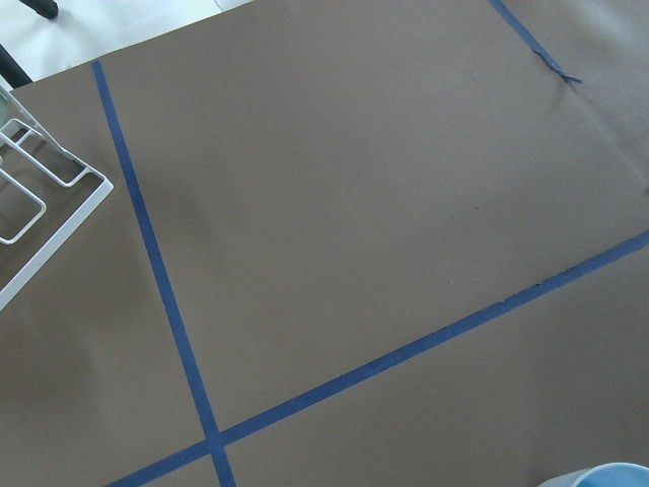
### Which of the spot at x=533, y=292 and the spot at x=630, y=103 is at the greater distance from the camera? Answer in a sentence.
I think the spot at x=630, y=103.

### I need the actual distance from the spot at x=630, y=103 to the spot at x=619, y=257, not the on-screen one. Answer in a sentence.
The distance is about 0.154 m.

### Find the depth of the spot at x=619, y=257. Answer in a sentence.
It's about 0.366 m away.

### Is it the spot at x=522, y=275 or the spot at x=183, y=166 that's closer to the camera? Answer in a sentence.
The spot at x=522, y=275 sits closer.

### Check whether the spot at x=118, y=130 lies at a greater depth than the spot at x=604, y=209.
yes

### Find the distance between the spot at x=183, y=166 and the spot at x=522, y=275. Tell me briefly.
Roughly 0.302 m.

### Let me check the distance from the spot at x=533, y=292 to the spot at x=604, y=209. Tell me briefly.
About 0.097 m.

